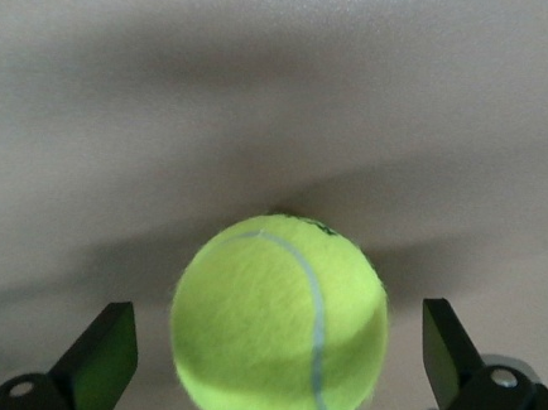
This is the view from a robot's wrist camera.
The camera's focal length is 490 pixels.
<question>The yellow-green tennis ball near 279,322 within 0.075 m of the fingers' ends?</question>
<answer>Yes.</answer>
